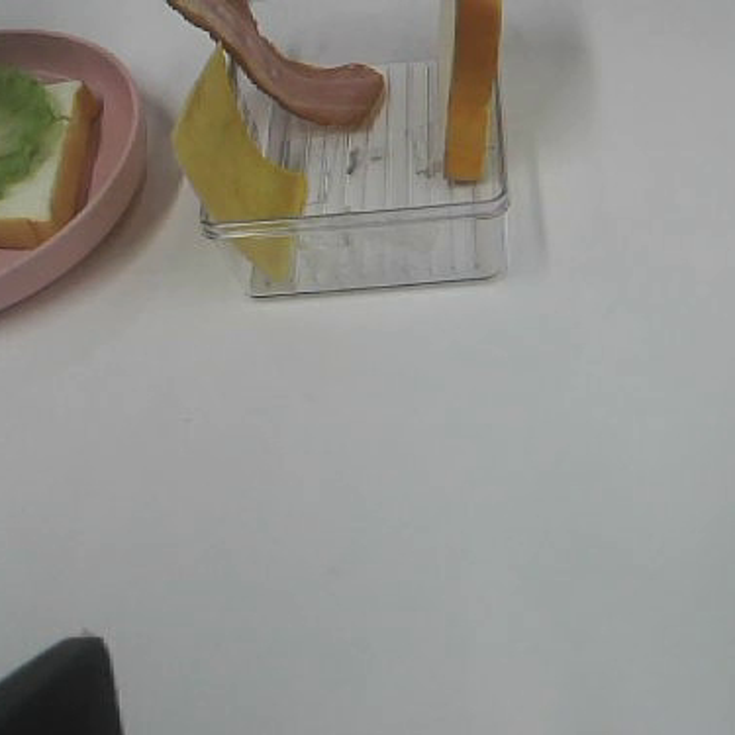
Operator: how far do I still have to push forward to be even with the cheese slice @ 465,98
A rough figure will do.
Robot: 37 centimeters
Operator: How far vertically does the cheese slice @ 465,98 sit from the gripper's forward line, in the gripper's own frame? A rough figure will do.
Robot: 6 centimeters up
